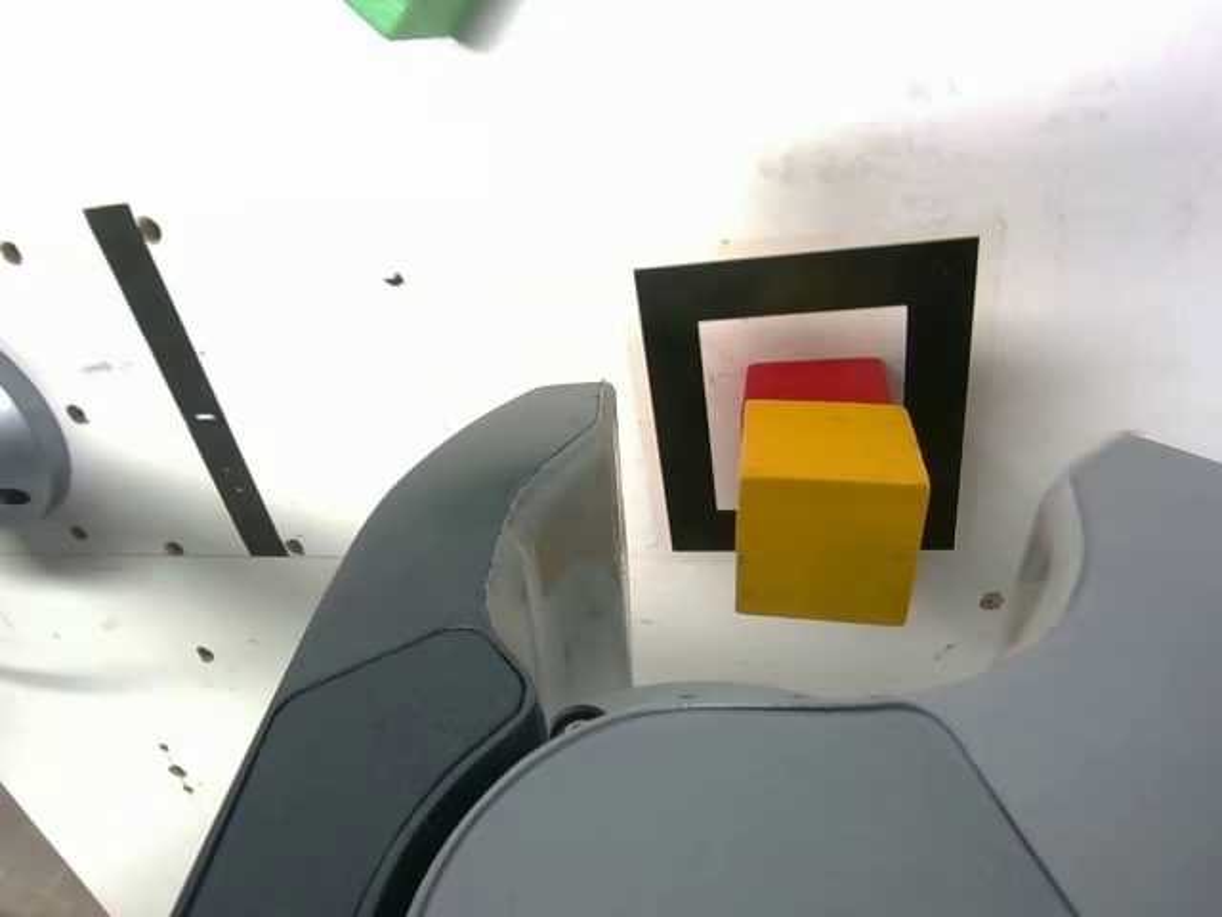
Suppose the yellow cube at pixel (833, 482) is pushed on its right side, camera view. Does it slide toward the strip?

yes

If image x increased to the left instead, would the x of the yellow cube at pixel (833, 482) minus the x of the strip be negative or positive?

negative

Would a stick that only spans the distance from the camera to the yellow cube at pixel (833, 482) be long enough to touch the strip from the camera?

no

